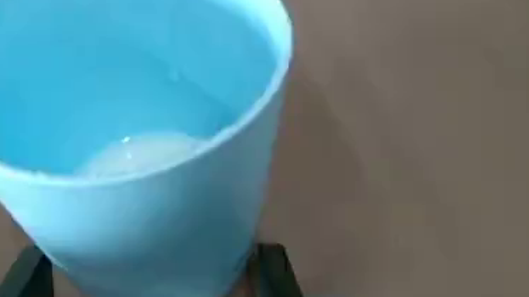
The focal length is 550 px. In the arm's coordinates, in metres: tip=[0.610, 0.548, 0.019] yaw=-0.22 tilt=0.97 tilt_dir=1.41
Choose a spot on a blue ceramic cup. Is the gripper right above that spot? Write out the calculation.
Blue ceramic cup: at (116, 112)
Where the gripper would land: (164, 283)
Gap right in the picture ~ -0.010 m
Gap up in the picture ~ 0.036 m
Picture right, in the arm's axes = (cos(yaw), sin(yaw)) = (cos(-0.22), sin(-0.22)) = (0.976, -0.218)
Picture up, in the arm's axes = (-sin(yaw), cos(yaw)) = (0.218, 0.976)
Move = gap right * picture right + gap up * picture up = -0.010 * (0.976, -0.218) + 0.036 * (0.218, 0.976) = (-0.002, 0.037) m
Target = tip + move = (0.610, 0.548) + (-0.002, 0.037) = (0.608, 0.585) m
Length of the move = sqrt((-0.002)**2 + 0.037**2) = 0.037 m
Lined up (within 0.02 m)? 0.037 >= 0.02, so no
